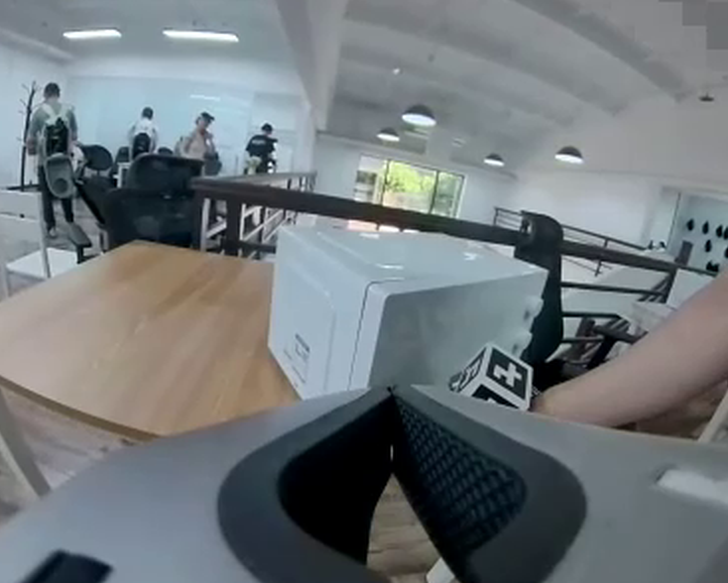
nearest to cam (the point at (264, 306)|the point at (292, 139)) ... point at (264, 306)
distance camera to the point at (572, 209) (m) ... 4.76
the point at (588, 92) distance to camera (m) ... 3.54
the point at (437, 147) behind the point at (244, 10) (depth) (m) ... 1.95
distance camera to the point at (540, 18) (m) ... 2.32
the point at (572, 209) → the point at (437, 147) length (m) ... 2.89
